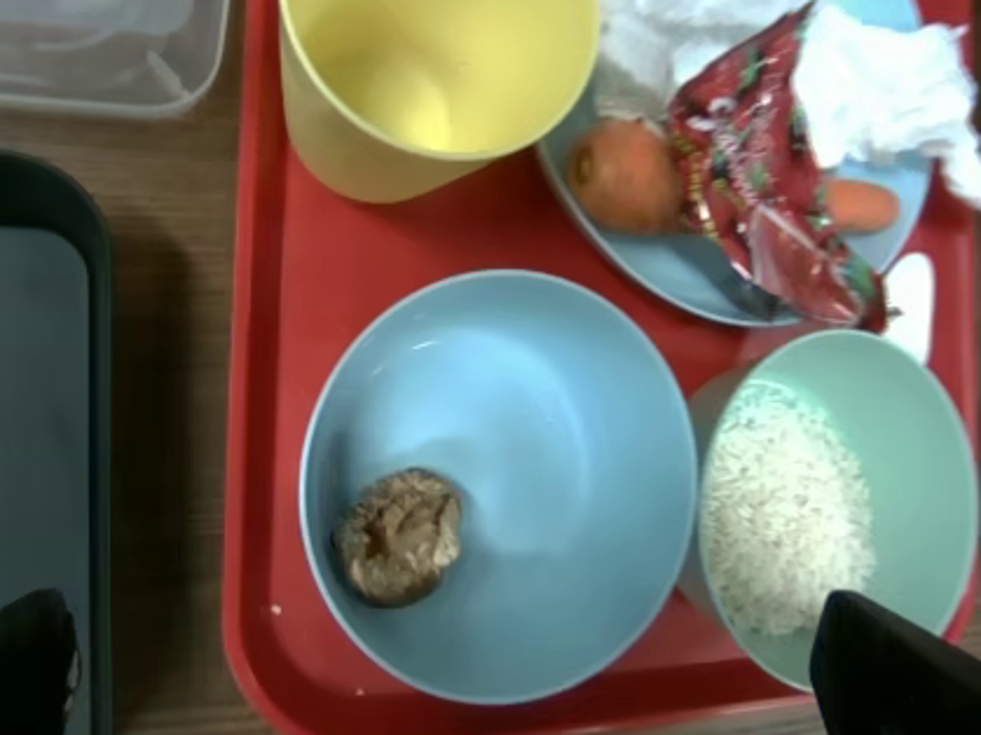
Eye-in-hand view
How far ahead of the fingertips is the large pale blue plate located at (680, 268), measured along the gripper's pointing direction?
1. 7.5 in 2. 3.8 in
1.
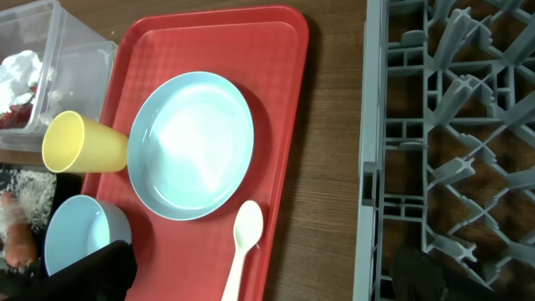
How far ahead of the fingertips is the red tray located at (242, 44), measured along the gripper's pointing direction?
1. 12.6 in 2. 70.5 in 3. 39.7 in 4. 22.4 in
1.
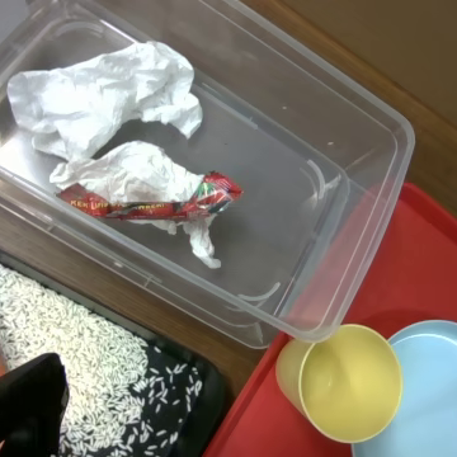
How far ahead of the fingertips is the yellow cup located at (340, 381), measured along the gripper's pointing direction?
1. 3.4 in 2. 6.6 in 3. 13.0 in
2.
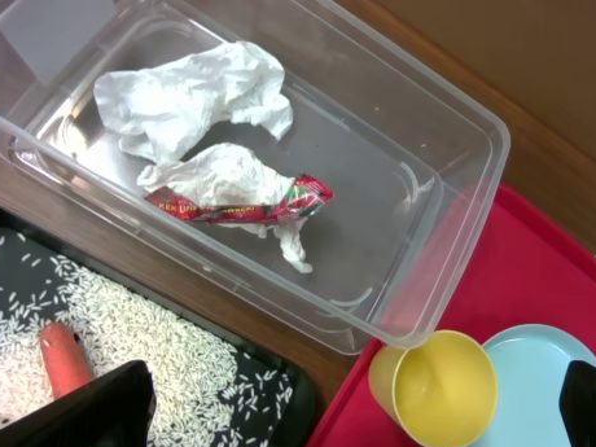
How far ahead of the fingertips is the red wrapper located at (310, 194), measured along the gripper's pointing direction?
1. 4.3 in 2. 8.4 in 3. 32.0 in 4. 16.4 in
2.
